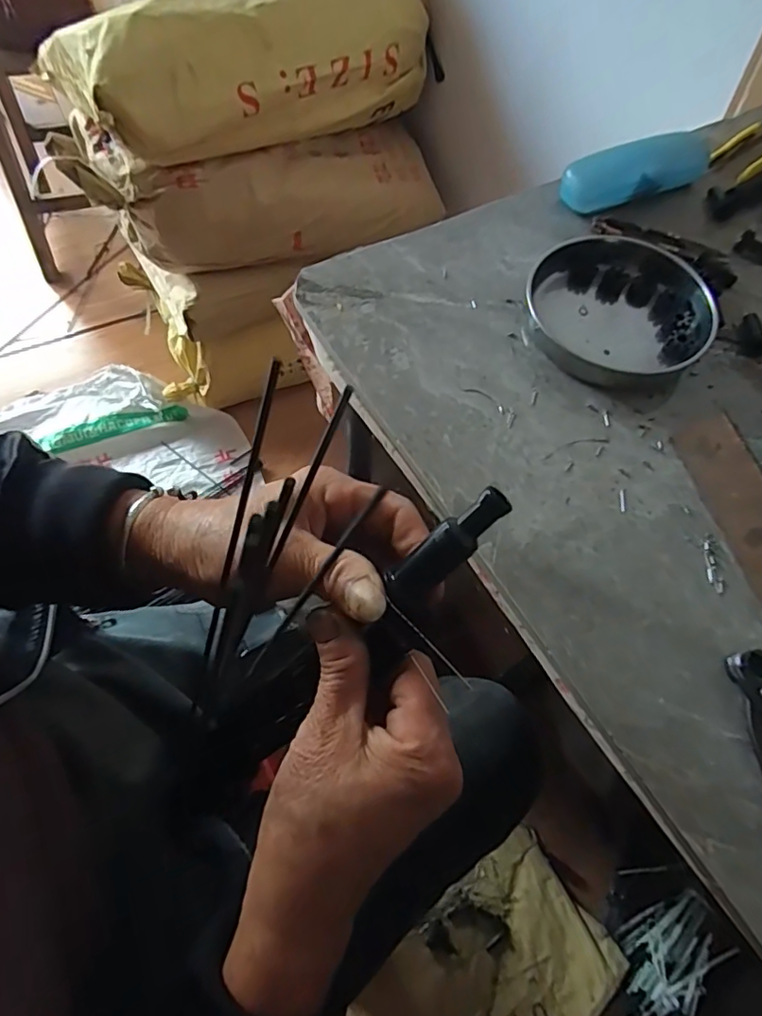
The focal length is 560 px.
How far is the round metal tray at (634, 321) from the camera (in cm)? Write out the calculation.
Edge pixels: (527, 312), (720, 313)
Real size ~ 15.1 cm
Size in the image = sqrt((720 - 527)**2 + (313 - 312)**2) = 193 px
Depth = focal length * real size / size in the image = 560 * 15.1 / 193 = 43.8 cm
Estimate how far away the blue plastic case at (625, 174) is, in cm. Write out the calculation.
Edge pixels: (559, 194), (709, 148)
Real size ~ 14.6 cm
Size in the image = sqrt((709 - 559)**2 + (194 - 148)**2) = 157 px
Depth = focal length * real size / size in the image = 560 * 14.6 / 157 = 52.1 cm
